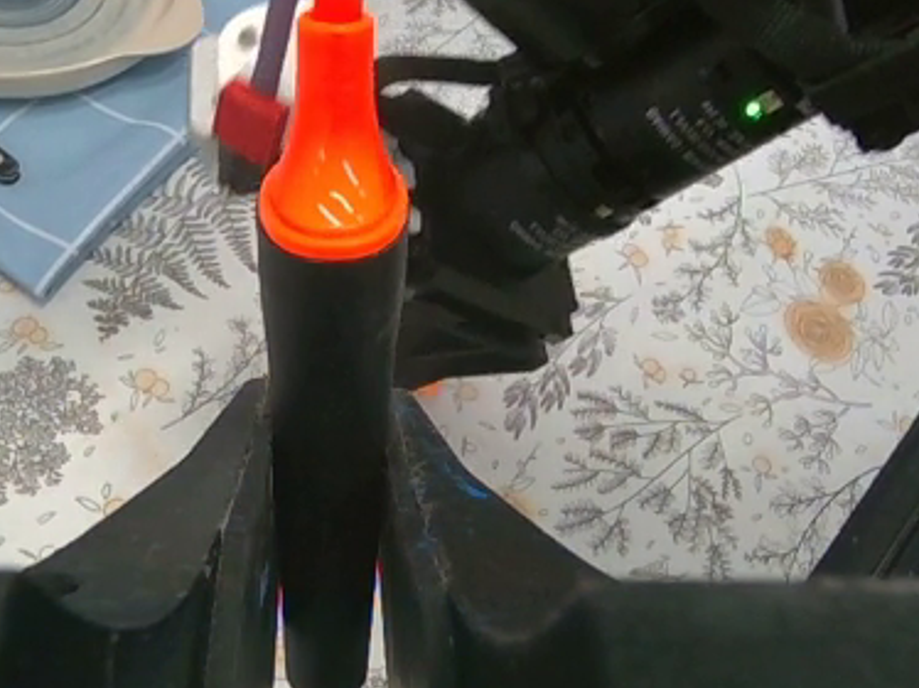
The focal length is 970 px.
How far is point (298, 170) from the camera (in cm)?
9.8
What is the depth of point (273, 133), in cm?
26.1
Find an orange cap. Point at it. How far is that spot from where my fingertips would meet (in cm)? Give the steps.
Where the fingertips would meet: pixel (330, 408), depth ~ 14.9 cm
Orange cap: pixel (335, 197), depth ~ 9.8 cm
Forward = object depth - fingertip depth = 9.8 - 14.9 = -5.1 cm
Right of the fingertips ~ 0.1 cm
Down from the fingertips ~ -2.7 cm
Straight-line distance = sqrt(forward**2 + right**2 + down**2) = sqrt((-5.1)**2 + 0.1**2 + (-2.7)**2) = 5.8 cm
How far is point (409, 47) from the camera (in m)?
0.570
